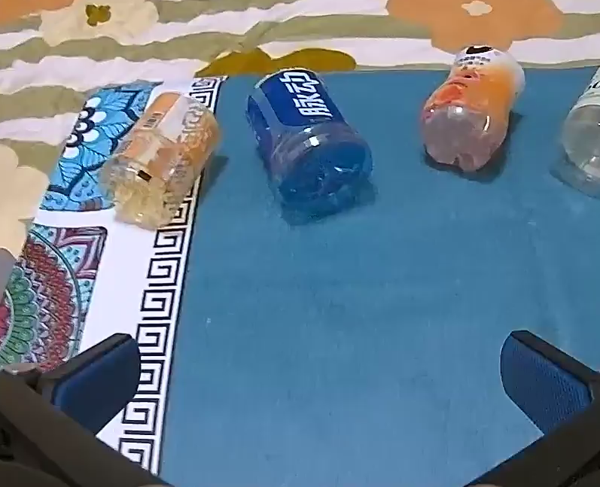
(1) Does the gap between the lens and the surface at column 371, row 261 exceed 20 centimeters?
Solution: yes
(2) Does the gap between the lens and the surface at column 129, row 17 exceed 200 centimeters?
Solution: no
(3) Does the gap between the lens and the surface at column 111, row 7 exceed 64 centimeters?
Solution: yes
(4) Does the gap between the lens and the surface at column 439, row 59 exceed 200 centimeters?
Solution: no
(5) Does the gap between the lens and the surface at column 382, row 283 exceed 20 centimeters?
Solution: yes
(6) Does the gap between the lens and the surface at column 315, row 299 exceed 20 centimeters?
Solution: yes
